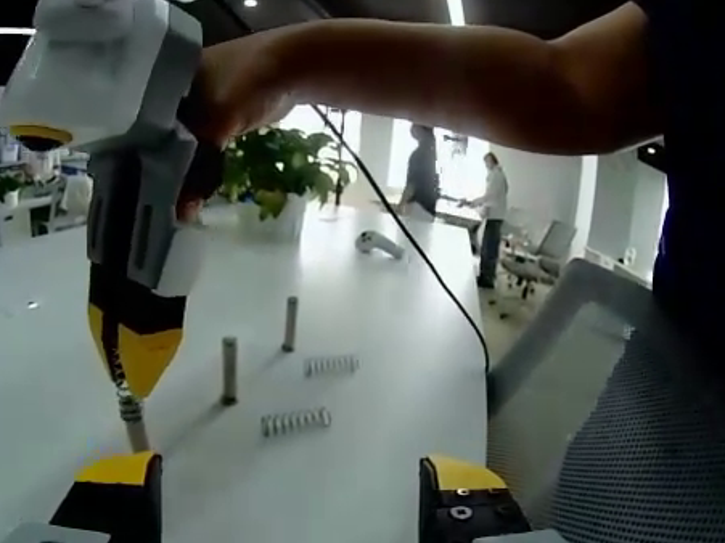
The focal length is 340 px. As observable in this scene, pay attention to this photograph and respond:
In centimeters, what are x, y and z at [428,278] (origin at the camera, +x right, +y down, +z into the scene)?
(14.3, 1.4, 72.5)

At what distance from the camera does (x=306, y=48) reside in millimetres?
141

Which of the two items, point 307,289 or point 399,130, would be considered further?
point 399,130

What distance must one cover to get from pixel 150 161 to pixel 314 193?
2.707 ft

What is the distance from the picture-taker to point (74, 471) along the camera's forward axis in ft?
0.430

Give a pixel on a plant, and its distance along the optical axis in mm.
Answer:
(275,169), 804 mm

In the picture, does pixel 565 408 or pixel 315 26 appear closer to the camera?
pixel 315 26

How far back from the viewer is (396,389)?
31.0cm

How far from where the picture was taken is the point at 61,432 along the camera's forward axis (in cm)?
15.5

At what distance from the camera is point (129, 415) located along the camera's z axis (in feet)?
0.472

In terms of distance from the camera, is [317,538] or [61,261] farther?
[61,261]

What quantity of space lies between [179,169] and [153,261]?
1.49 inches

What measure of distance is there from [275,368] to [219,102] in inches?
10.00

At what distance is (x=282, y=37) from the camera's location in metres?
0.138

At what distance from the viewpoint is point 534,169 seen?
14.418 ft

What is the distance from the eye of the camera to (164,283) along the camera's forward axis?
0.119m

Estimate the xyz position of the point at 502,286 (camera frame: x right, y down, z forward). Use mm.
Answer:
(1683, 149, 3833)

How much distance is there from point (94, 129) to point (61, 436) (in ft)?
0.736
